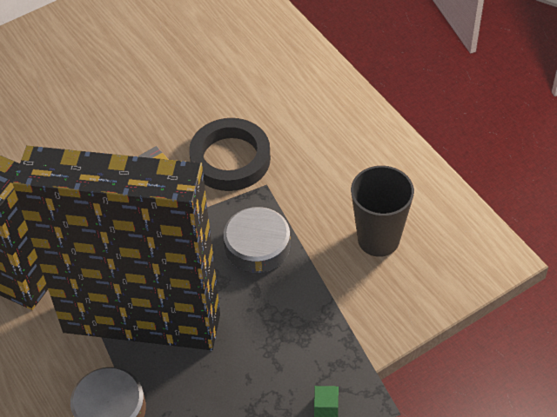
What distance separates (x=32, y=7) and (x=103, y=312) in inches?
23.98

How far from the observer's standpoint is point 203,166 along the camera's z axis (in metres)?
1.588

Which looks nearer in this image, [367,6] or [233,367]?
[233,367]

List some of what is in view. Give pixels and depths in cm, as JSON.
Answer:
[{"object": "box", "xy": [122, 244], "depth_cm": 128.4}, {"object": "can", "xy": [257, 240], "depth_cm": 150.0}]

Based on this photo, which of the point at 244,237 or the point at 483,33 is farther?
the point at 483,33

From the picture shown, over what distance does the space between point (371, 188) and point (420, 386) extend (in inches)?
32.84

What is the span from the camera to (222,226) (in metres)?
1.557

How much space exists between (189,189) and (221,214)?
1.182ft

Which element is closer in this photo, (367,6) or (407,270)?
(407,270)

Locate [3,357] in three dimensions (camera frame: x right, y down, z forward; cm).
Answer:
(-33.7, 18.3, 144.8)

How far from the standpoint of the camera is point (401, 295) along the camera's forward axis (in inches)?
58.54

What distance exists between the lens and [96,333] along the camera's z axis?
145.3cm

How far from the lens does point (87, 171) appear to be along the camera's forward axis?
4.029ft

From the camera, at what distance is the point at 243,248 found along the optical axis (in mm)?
1493

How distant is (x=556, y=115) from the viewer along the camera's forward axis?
2.629m

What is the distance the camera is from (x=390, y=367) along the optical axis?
1437 mm

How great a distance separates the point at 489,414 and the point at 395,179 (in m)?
0.864

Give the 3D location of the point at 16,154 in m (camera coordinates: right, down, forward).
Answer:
(-0.365, -0.076, 1.640)
